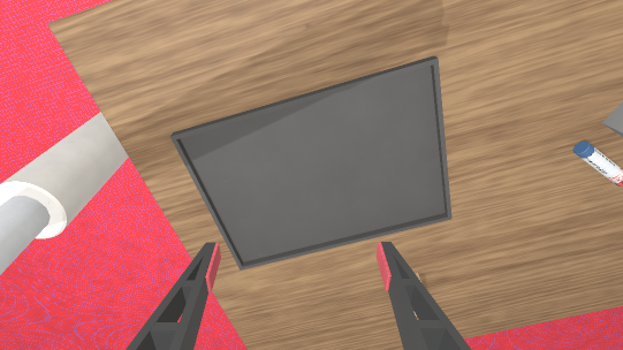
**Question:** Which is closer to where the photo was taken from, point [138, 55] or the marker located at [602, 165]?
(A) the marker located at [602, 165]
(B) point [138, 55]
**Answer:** (B) point [138, 55]

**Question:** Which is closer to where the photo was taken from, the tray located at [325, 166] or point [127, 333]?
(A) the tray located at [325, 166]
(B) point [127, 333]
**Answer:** (A) the tray located at [325, 166]

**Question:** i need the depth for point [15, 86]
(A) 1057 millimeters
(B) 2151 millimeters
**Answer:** (A) 1057 millimeters

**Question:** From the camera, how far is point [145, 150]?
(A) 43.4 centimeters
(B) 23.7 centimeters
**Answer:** (A) 43.4 centimeters

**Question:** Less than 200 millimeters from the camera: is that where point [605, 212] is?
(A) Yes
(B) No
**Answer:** (B) No

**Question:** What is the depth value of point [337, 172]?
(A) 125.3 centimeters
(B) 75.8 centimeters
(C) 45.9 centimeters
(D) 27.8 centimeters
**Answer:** (C) 45.9 centimeters

